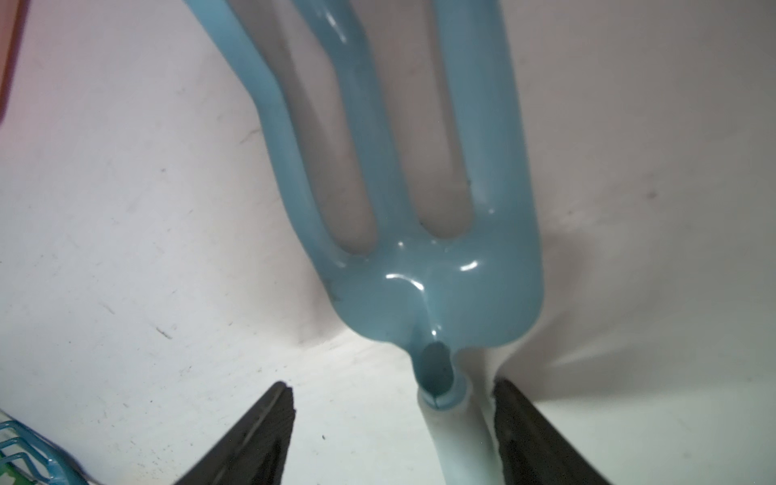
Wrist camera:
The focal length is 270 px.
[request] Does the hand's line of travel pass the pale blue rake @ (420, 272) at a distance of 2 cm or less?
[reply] No.
